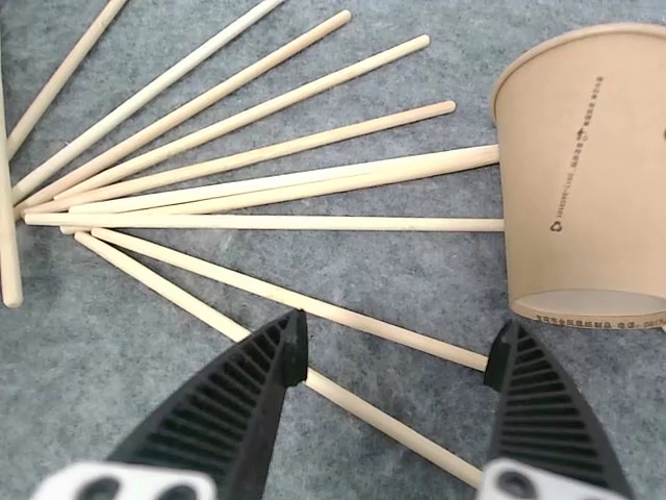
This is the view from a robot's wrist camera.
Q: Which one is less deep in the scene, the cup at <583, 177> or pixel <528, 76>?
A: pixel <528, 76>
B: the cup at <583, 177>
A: B
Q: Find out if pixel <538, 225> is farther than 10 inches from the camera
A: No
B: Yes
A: A
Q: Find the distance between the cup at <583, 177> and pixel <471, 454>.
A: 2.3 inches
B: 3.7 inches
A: B
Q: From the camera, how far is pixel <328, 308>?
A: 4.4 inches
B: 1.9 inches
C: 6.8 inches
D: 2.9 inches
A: C
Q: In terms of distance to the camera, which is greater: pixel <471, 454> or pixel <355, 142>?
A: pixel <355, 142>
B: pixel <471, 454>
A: A
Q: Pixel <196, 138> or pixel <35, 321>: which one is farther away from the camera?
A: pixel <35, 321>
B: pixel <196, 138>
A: B
